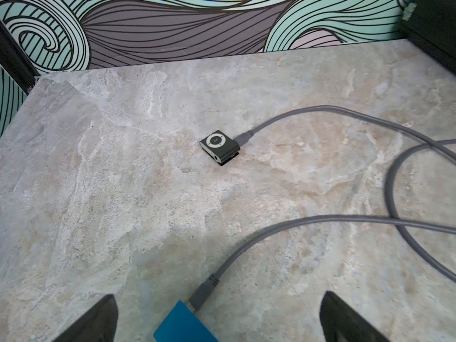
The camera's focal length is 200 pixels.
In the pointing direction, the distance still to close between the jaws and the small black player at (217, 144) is 0.165 metres.
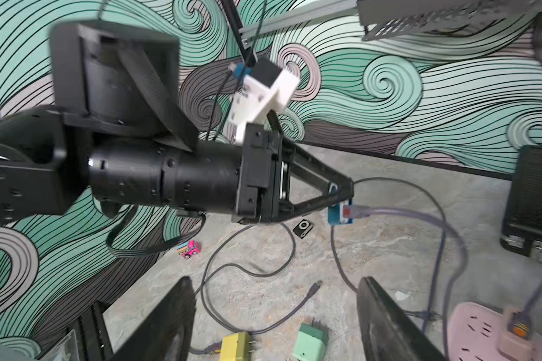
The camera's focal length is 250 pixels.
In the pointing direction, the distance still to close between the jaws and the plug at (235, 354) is 0.156 metres.
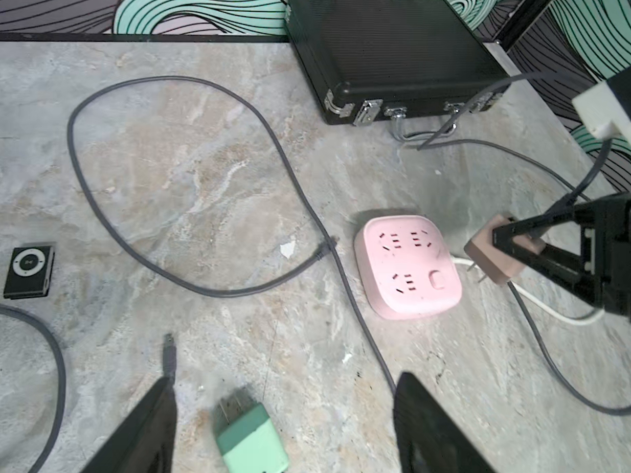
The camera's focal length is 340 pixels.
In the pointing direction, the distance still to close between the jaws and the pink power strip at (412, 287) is 0.199 metres.
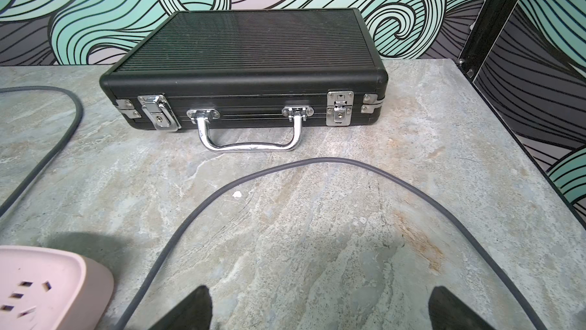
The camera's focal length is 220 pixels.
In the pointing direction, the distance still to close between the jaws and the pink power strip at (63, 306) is 0.021 metres.
